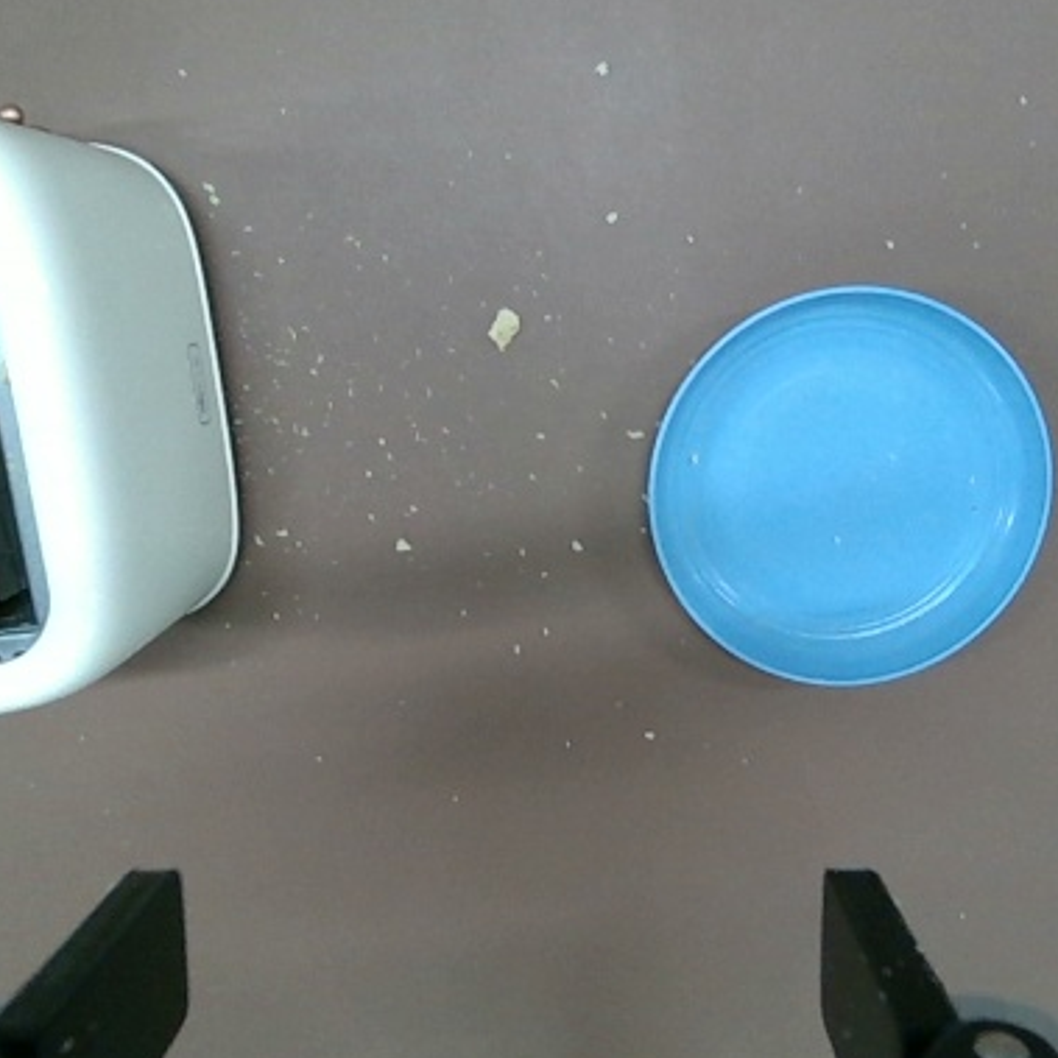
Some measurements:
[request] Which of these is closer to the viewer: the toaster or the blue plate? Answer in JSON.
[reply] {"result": "toaster"}
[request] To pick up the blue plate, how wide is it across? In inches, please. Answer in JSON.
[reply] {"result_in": 7.8}
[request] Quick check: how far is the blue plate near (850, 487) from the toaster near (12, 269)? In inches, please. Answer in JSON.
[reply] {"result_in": 15.2}
